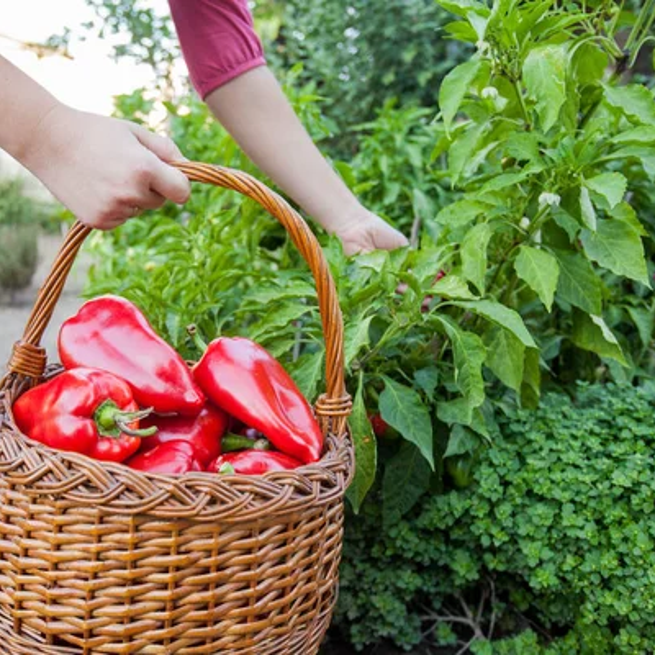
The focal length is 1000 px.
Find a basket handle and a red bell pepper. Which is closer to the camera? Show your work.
Basket handle: pixel (300, 238), depth: about 80.4 cm
Red bell pepper: pixel (130, 354), depth: about 90.0 cm
Compare the depths: 80.4 < 90.0
Answer: basket handle
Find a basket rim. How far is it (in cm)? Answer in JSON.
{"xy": [154, 485], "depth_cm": 72.1}
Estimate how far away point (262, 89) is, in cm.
105.2
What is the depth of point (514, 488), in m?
0.950
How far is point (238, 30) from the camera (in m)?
1.038
